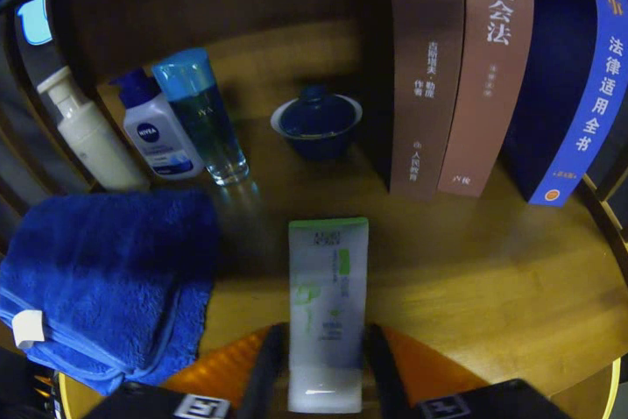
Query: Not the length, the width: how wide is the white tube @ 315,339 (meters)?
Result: Approx. 0.04 meters.
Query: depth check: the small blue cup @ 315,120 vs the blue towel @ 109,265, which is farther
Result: The small blue cup.
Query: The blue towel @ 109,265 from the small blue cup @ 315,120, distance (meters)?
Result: Approx. 0.19 meters.
